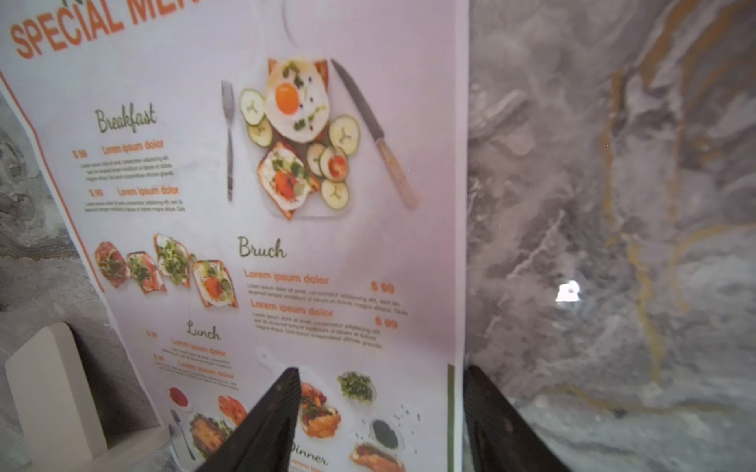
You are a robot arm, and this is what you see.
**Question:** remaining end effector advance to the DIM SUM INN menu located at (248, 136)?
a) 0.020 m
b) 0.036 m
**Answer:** b

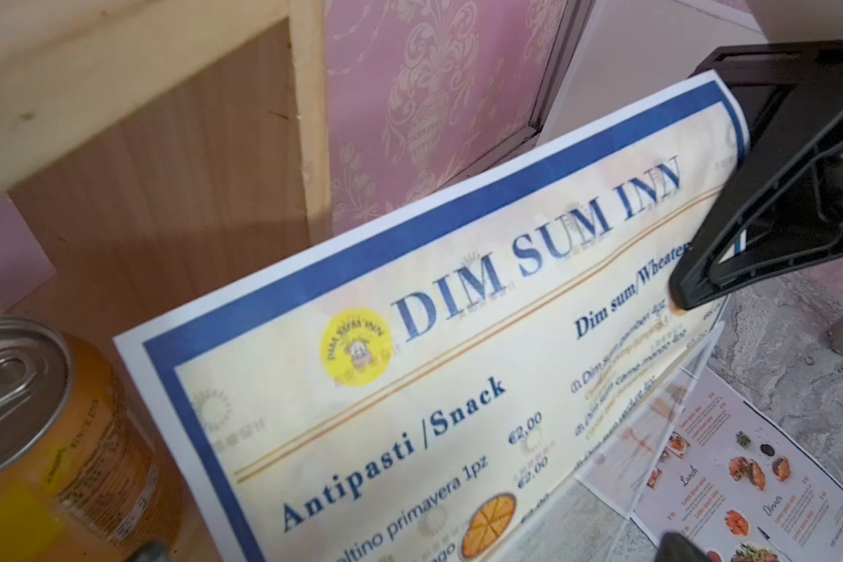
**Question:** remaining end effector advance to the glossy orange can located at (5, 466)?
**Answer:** 0.032 m.

